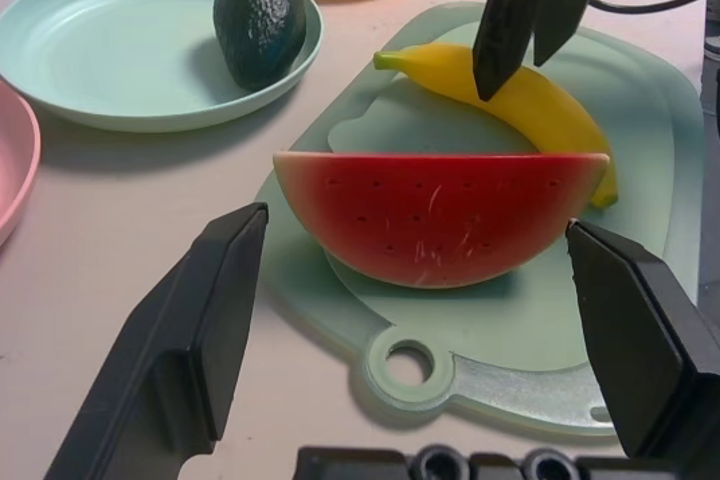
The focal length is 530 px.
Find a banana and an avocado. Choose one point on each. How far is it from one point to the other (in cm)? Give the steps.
Banana: pixel (529, 102), depth ≈ 31.4 cm
Avocado: pixel (258, 11), depth ≈ 32.5 cm
Gap in the image plane ≈ 17.3 cm
Depth gap = 32.5 − 31.4 = 1.1 cm
Distance = √(gap in the image plane² + depth gap²) = √(17.3² + 1.1²) = 17.3 cm
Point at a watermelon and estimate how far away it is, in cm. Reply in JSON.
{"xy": [417, 221], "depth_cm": 21.3}
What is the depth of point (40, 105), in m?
0.29
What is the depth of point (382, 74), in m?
0.36
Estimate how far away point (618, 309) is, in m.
0.10
